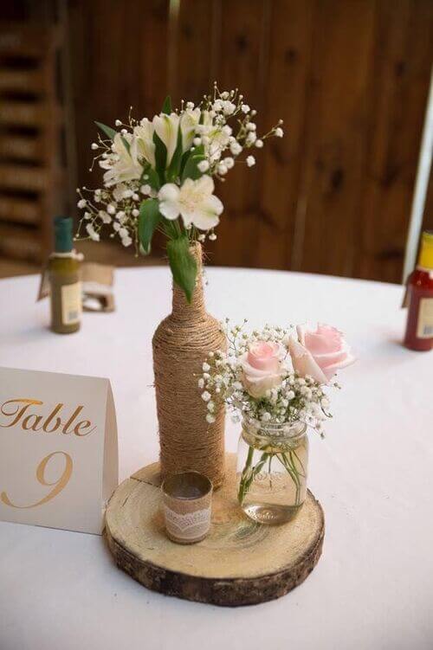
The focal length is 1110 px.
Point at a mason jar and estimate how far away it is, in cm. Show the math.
Location: (272, 470)
Endpoints: (270, 524), (274, 422)
Size in the image = sqrt((274 - 270)^2 + (524 - 422)^2) = 102 px
True size ≈ 12.2 cm
Distance = focal length * true size / size in the image = 1110 * 12.2 / 102 = 132.8 cm
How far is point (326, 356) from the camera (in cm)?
125.2
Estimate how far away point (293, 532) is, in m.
1.316
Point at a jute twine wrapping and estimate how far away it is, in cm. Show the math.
Location: (184, 389)
Endpoints: (190, 470), (192, 247)
Size in the image = sqrt((192 - 190)^2 + (470 - 247)^2) = 223 px
True size ≈ 26.8 cm
Distance = focal length * true size / size in the image = 1110 * 26.8 / 223 = 133.4 cm
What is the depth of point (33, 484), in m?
1.366
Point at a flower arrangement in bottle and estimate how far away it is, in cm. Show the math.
Location: (171, 176)
Endpoints: (98, 240), (242, 96)
Size in the image = sqrt((242 - 98)^2 + (240 - 96)^2) = 204 px
True size ≈ 22.7 cm
Distance = focal length * true size / size in the image = 1110 * 22.7 / 204 = 123.5 cm
